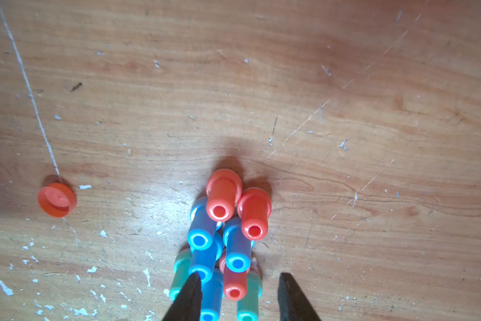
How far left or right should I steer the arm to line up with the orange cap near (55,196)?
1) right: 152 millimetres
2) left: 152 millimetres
2)
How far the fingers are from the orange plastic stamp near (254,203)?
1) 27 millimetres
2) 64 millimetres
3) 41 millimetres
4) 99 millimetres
2)
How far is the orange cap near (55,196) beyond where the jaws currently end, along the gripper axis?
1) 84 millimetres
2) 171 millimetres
1)
